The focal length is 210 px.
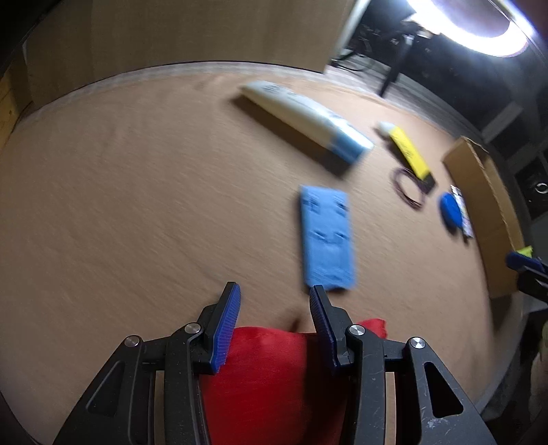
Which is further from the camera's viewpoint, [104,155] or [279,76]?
[279,76]

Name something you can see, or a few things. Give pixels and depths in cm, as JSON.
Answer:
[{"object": "table", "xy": [120, 191], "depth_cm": 12.9}, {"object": "red pouch", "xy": [270, 383], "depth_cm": 8.8}, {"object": "white tube", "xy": [305, 120], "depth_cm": 16.7}, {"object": "blue plastic holder", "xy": [327, 236], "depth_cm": 14.6}]

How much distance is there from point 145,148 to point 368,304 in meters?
0.222

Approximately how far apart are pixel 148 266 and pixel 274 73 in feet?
0.937

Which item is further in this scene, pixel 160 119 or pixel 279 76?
pixel 279 76

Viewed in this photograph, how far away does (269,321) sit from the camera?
0.123 metres

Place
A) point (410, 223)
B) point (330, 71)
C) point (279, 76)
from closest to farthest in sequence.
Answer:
point (410, 223)
point (279, 76)
point (330, 71)

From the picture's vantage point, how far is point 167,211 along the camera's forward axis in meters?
0.133

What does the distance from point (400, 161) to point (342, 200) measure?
0.133m

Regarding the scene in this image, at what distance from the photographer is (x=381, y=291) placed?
14.7 centimetres

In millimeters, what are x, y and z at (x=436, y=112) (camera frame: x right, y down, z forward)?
(457, -341, 390)

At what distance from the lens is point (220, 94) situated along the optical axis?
190mm

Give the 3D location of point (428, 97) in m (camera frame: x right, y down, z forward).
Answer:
(0.468, -0.411, 0.410)

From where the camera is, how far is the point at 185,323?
0.111 m

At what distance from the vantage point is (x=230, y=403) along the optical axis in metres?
0.079

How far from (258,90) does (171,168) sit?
11.5cm

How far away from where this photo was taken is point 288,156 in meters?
0.174

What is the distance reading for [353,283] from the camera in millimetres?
141
